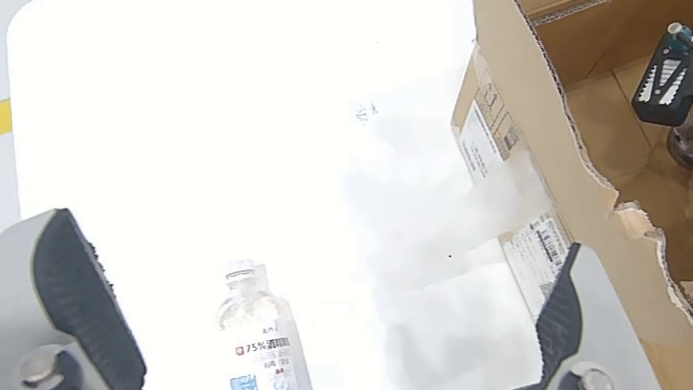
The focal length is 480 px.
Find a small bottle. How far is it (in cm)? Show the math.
Position in the image: (256, 324)
Endpoints: (227, 364), (301, 353)
Size in pixels = sqrt((301 - 227)^2 + (364 - 353)^2) = 75 px
Actual size ≈ 6.9 cm
Distance = focal length * actual size / size in pixels = 480 * 6.9 / 75 = 44.2 cm
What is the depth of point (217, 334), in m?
0.451
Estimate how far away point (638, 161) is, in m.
0.476
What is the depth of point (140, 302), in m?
0.467
